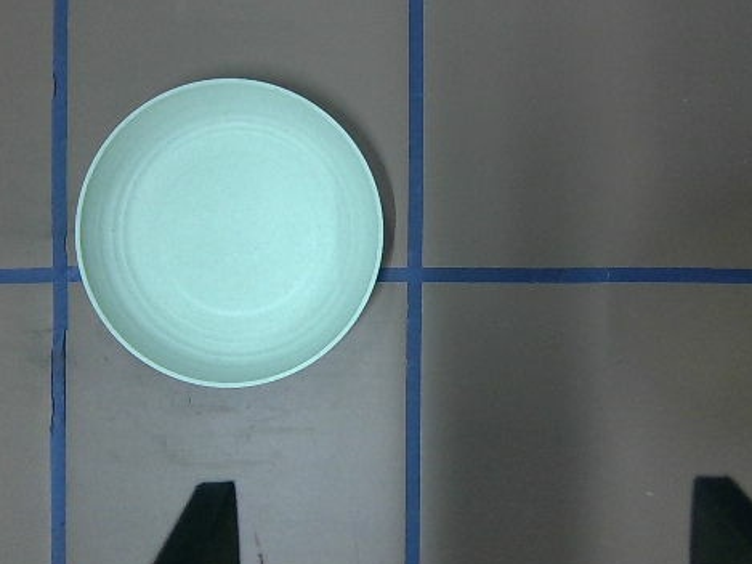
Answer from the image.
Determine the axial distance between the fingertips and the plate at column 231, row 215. Approx. 13.8 in.
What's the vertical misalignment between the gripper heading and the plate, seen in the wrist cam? Offset is 1.2 in up.
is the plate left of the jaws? Yes.
